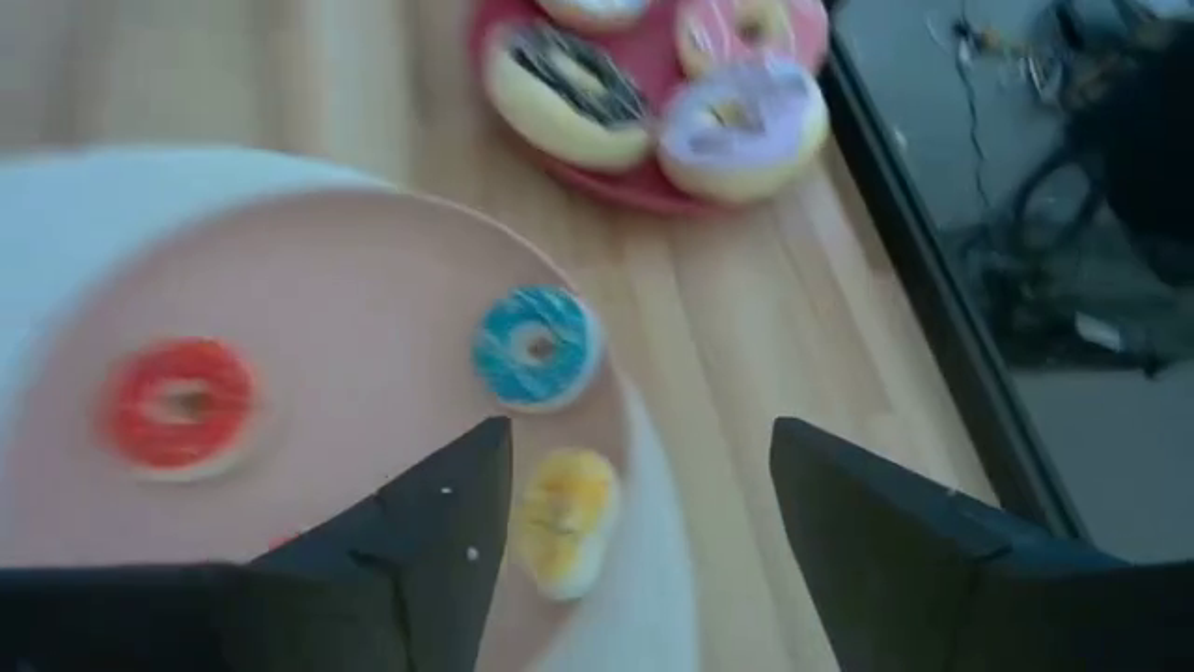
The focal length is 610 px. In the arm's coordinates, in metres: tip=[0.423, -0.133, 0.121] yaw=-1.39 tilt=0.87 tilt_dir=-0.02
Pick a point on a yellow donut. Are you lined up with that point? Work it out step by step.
Yellow donut: pixel (564, 514)
Where the gripper would land if lowered straight down: (562, 533)
Offset right in the image ~ 0.001 m
Offset up in the image ~ 0.006 m
Image right, in the arm's axes = (cos(yaw), sin(yaw)) = (cos(-1.39), sin(-1.39)) = (0.180, -0.984)
Image up, in the arm's axes = (-sin(yaw), cos(yaw)) = (0.984, 0.180)
Move = offset right * image right + offset up * image up = 0.001 * (0.180, -0.984) + 0.006 * (0.984, 0.180) = (0.006, 0.000) m
Goal = tip + move = (0.423, -0.133) + (0.006, 0.000) = (0.429, -0.133) m
Length of the move = sqrt(0.006**2 + 0.000**2) = 0.006 m
Lined up (within 0.02 m)? 0.006 < 0.02, so yes
